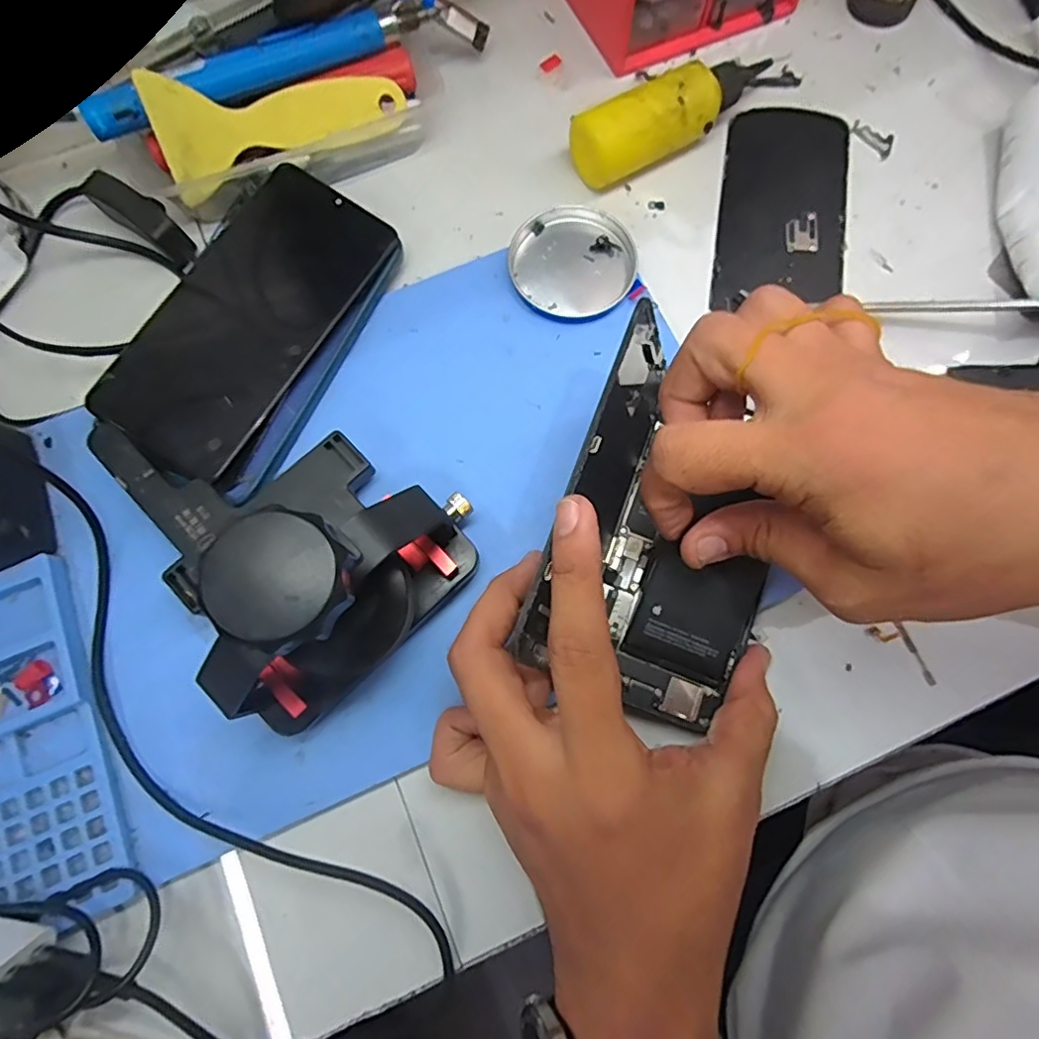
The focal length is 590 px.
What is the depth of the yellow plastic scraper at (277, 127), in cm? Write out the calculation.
Edges: (168, 169), (396, 82)
Actual size ≈ 12.8 cm
Apparent size = √((396 - 168)² + (169 - 82)²) = 244 px
Depth = focal length · actual size / apparent size = 590 · 12.8 / 244 = 31.0 cm
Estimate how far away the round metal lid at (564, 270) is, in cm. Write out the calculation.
Edges: (507, 263), (637, 263)
Actual size ≈ 6.8 cm
Apparent size = 637 - 507 = 130 px
Depth = focal length · actual size / apparent size = 590 · 6.8 / 130 = 30.9 cm
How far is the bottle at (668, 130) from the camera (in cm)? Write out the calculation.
Edges: (571, 161), (772, 61)
Actual size ≈ 12.3 cm
Apparent size = √((772 - 571)² + (161 - 61)²) = 225 px
Depth = focal length · actual size / apparent size = 590 · 12.3 / 225 = 32.3 cm
